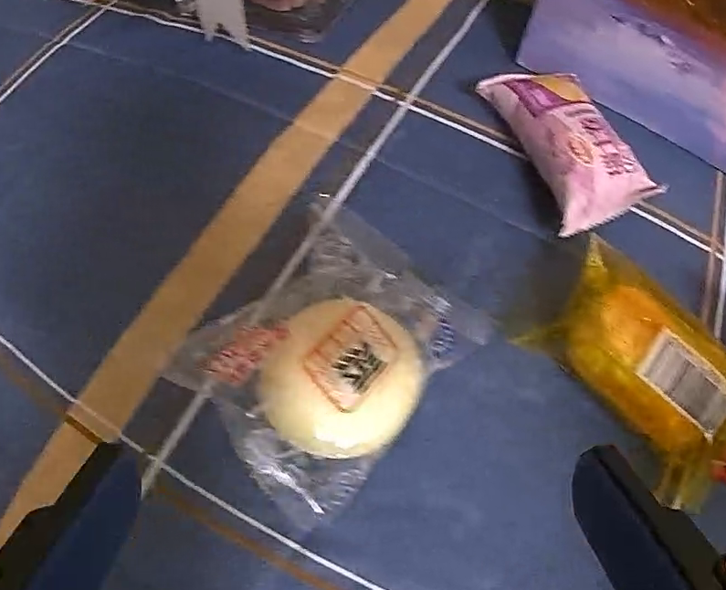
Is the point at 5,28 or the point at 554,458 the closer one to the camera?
the point at 554,458

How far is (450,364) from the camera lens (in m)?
0.23

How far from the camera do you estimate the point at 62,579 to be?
70 millimetres

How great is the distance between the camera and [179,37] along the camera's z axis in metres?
0.32

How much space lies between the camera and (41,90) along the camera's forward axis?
0.30 m

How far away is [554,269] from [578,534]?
4.83 inches

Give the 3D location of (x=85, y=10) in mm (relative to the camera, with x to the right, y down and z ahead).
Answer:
(-205, -211, 340)

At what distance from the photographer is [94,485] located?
0.09 meters

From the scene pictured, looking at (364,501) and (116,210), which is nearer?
(364,501)

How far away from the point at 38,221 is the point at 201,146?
94 mm

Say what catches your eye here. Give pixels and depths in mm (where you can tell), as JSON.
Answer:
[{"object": "worktop", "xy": [9, 216], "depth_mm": 251}, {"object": "yellow packet", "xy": [653, 363], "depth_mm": 195}, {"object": "pink packet", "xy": [575, 148], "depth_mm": 249}, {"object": "clear wrapper", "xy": [342, 381]}]

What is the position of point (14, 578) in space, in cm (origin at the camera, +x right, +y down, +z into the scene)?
(-5.0, 4.1, 6.1)

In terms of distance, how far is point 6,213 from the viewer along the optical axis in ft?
0.83

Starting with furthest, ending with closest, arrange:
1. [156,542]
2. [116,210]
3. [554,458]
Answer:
[116,210] > [554,458] > [156,542]

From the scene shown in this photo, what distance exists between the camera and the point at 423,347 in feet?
0.63

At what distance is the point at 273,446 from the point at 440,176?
0.526ft

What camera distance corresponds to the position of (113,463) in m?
0.09

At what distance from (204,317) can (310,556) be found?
0.355 ft
